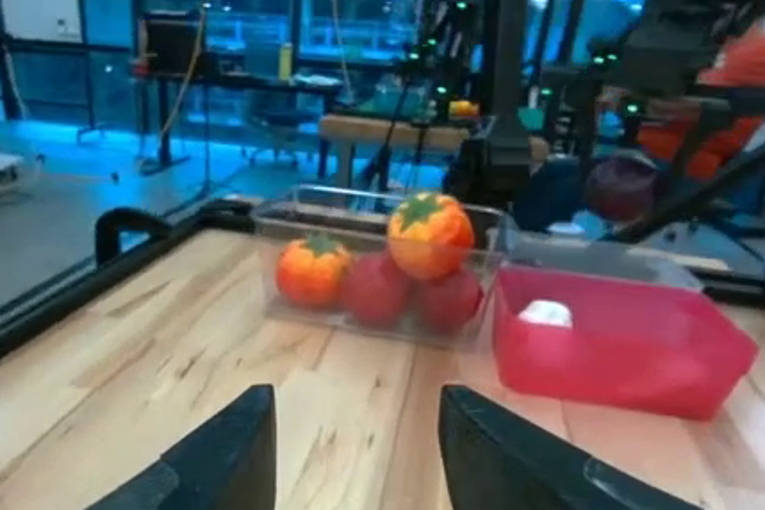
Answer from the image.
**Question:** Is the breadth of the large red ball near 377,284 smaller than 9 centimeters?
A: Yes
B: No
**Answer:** A

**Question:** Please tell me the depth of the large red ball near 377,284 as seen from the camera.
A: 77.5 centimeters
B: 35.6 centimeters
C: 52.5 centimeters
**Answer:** C

